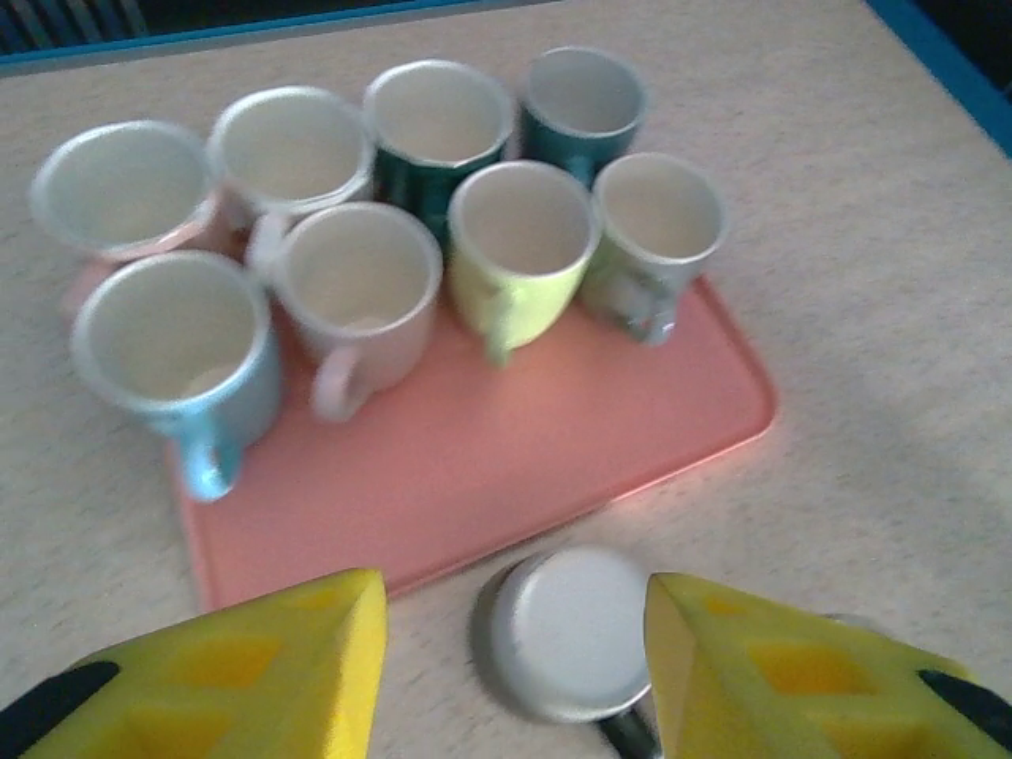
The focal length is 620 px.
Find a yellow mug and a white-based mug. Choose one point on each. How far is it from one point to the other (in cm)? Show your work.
Yellow mug: at (525, 228), depth ≈ 36.9 cm
White-based mug: at (356, 272), depth ≈ 34.5 cm
Gap across the image ≈ 10.0 cm
Depth gap = 36.9 − 34.5 = 2.4 cm
Distance = √(gap across the image² + depth gap²) = √(10.0² + 2.4²) = 10.3 cm
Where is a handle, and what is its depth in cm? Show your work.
Location: (342, 394)
Edge pixels: (341, 347), (341, 421)
Size in the image = 421 − 347 = 74 px
True size ≈ 3.7 cm
Distance from the camera = focal length × true size / size in the image = 620 × 3.7 / 74 = 31.0 cm
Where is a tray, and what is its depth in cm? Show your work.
Location: (476, 457)
Edge pixels: (245, 466), (772, 414)
Size in the image = √((772 − 245)² + (466 − 414)²) = 530 px
True size ≈ 34.3 cm
Distance from the camera = focal length × true size / size in the image = 620 × 34.3 / 530 = 40.1 cm
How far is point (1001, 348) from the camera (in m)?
0.479
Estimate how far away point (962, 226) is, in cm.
53.4
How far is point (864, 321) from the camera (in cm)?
47.4
